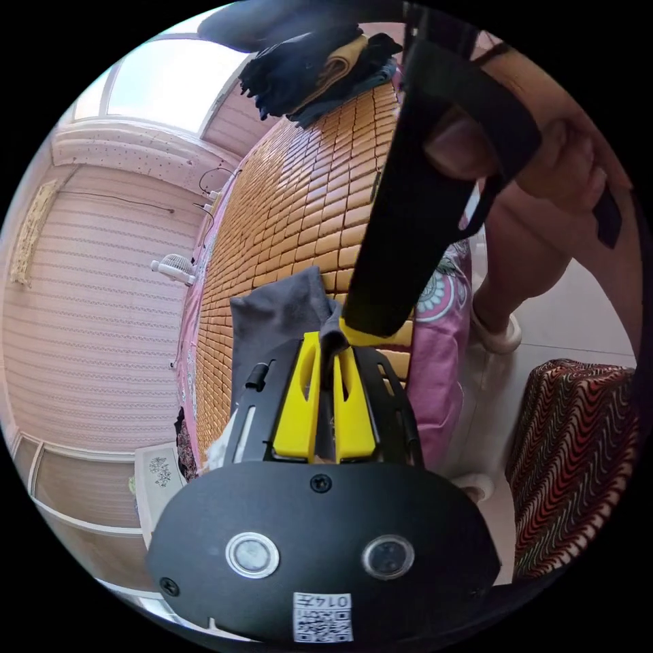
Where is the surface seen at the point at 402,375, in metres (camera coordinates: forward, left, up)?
(0.171, -0.069, -0.039)

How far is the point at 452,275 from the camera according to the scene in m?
0.17

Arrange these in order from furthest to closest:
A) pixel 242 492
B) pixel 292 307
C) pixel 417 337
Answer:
1. pixel 292 307
2. pixel 417 337
3. pixel 242 492

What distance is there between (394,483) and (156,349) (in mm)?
2453

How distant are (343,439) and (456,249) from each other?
222 mm

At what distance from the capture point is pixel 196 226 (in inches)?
66.91

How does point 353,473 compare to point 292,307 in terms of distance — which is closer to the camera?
point 353,473

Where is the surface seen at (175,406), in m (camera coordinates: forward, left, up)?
(1.756, 1.827, -0.871)

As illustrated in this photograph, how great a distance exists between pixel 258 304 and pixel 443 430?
11.97 inches

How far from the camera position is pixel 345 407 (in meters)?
0.08

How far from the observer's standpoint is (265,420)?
0.221ft

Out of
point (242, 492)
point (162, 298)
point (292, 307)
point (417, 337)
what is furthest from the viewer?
point (162, 298)

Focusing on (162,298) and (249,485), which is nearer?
(249,485)

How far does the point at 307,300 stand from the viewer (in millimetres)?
232

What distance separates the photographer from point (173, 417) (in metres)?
1.73

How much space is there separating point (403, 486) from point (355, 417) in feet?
0.11

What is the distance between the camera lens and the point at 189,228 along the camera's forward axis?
164.3cm

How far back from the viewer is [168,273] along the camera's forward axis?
1211 millimetres

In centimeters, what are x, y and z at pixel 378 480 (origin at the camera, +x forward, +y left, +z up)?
(4.6, -1.5, -4.4)

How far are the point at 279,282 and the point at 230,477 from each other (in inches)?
10.18

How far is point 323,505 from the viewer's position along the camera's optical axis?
40mm
